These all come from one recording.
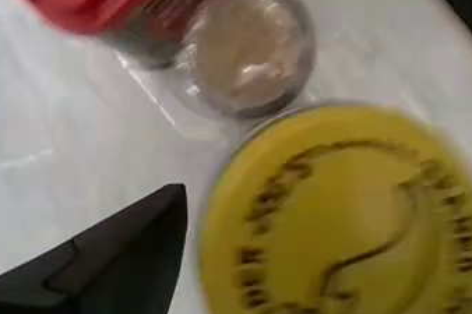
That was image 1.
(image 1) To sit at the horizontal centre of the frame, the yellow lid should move left.
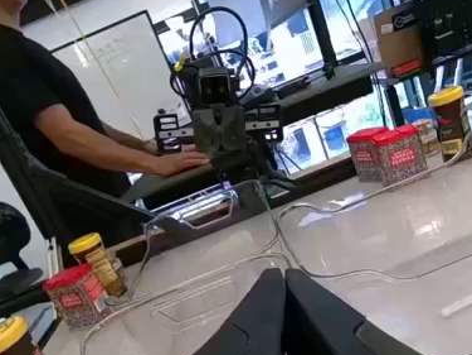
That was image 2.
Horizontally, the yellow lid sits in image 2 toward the left.
